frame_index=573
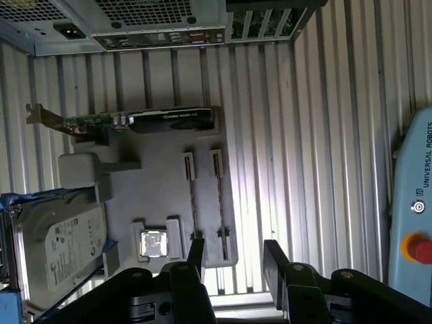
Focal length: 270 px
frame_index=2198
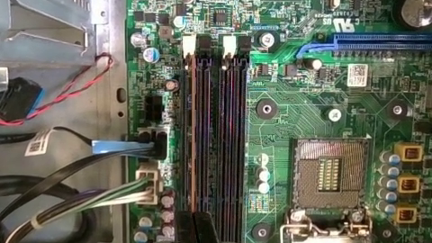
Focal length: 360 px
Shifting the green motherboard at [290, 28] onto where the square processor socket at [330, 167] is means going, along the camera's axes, 0.027 metres to the right, 0.080 metres down and 0.009 metres forward.
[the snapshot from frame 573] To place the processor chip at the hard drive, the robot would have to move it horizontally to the left in the image.
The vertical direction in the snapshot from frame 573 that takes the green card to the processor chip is down.
